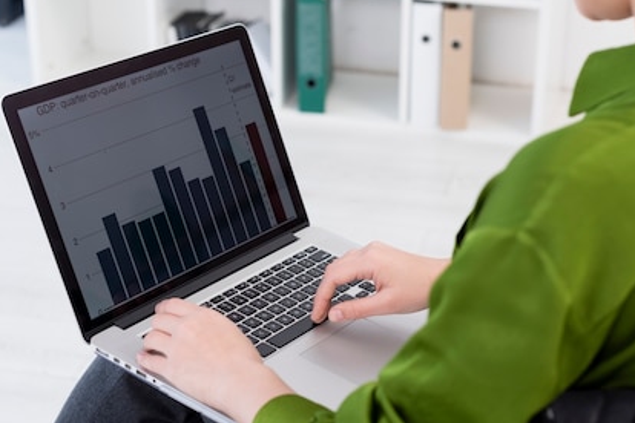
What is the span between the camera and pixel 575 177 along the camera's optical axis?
0.88m

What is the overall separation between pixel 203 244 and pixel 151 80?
197 mm

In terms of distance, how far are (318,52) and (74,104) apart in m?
2.12

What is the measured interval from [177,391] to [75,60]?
2779 millimetres

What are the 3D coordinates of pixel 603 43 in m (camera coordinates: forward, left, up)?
(3.66, -0.81, 0.48)

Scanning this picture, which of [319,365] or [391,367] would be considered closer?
[391,367]

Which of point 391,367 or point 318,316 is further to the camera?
point 318,316

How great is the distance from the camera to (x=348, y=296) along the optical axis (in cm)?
150

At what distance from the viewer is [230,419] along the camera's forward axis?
1.19m

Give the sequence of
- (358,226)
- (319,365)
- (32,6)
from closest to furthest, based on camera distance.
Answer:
(319,365) < (358,226) < (32,6)

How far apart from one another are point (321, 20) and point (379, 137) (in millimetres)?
346

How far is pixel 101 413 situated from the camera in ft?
4.76

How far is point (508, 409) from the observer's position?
92 cm

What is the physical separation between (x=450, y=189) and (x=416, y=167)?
0.51ft

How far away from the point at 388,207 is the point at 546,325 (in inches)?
85.4

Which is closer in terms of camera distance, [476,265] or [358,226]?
[476,265]

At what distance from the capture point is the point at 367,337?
140 cm

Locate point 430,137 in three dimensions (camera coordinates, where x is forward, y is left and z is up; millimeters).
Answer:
(3464, -302, 199)

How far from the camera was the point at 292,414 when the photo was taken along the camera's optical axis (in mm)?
1109

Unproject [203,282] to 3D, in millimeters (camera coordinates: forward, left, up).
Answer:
(1500, 132, -82)

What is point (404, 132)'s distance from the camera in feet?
11.5

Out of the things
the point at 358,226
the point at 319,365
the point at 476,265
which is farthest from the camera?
the point at 358,226

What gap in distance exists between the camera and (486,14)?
3.71m
